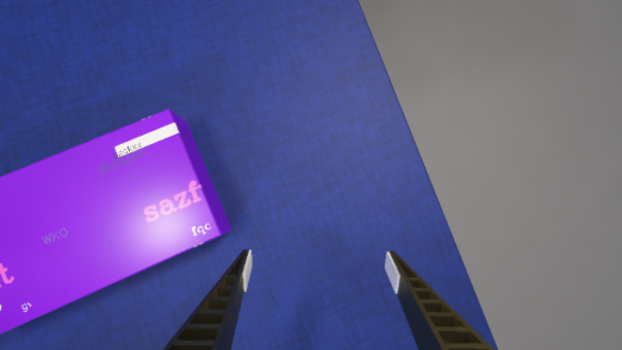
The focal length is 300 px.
Operator: How far in front of the tool tip does the box at (85, 222) sit along the gripper's pointing direction, ignoring sideways offset? A rough figure will do. Tell me briefly.
Robot: 4 cm ahead.
Operator: How far in front of the tool tip does the spot at pixel (26, 272) sit along the gripper's pointing direction, ignoring sideways offset? A rough figure will do. Tell me briefly.
Robot: 3 cm ahead.
Operator: How far in front of the tool tip does the spot at pixel (51, 201) sit along the gripper's pointing direction, ignoring sideways offset? A rough figure will do. Tell me briefly.
Robot: 5 cm ahead.
Operator: how much do i slide the jaws over and up or down so they're lined up on the spot at pixel (26, 272)
A rough figure will do. Answer in a sentence.
Robot: The move is 17 cm to the left and 3 cm down.
Operator: Before grasping the spot at pixel (51, 201), what lateral and vertical alignment move is needed? A rough figure will do. Answer in a sentence.
Robot: It needs 16 cm to the left and 1 cm up.
Operator: distance left right from fingers to the box at (85, 222)? A rough figure will do. Tell me briefly.
Robot: Just about 14 cm to the left.
